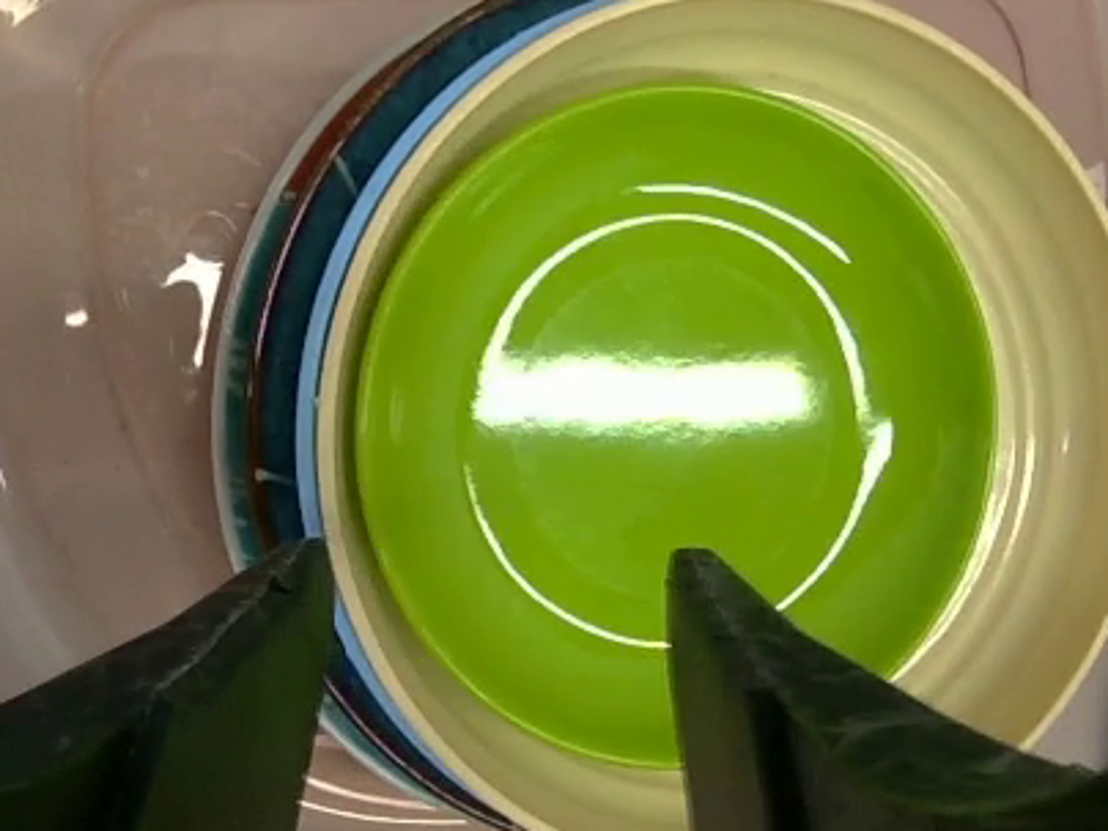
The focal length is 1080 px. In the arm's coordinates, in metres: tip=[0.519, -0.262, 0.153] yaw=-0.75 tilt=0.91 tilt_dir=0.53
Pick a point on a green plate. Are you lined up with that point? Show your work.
Green plate: pixel (678, 322)
Where the gripper would land if lowered straight down: (383, 524)
Error right in the picture ≈ 0.064 m
Error up in the picture ≈ 0.042 m
Picture right, in the arm's axes = (cos(yaw), sin(yaw)) = (cos(-0.75), sin(-0.75)) = (0.732, -0.682)
Picture up, in the arm's axes = (-sin(yaw), cos(yaw)) = (0.682, 0.732)
Move = error right × picture right + error up × picture up = 0.064 × (0.732, -0.682) + 0.042 × (0.682, 0.732) = (0.075, -0.013) m
New position = tip + move = (0.519, -0.262) + (0.075, -0.013) = (0.594, -0.275) m
Length of the move = √(0.075² + (-0.013)²) = 0.076 m
Lined up (within 0.02 m)? 0.076 ≥ 0.02, so no
